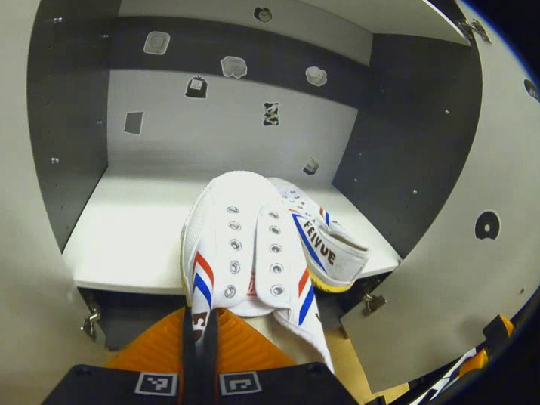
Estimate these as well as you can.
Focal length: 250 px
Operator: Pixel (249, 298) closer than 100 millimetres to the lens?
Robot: no
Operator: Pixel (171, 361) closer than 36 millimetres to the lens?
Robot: no
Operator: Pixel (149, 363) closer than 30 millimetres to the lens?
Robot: no
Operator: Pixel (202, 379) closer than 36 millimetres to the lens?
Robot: no
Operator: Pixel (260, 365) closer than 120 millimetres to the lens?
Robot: yes
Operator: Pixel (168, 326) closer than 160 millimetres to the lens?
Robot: yes
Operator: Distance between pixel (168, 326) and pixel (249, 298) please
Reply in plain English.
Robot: They're about 50 millimetres apart.
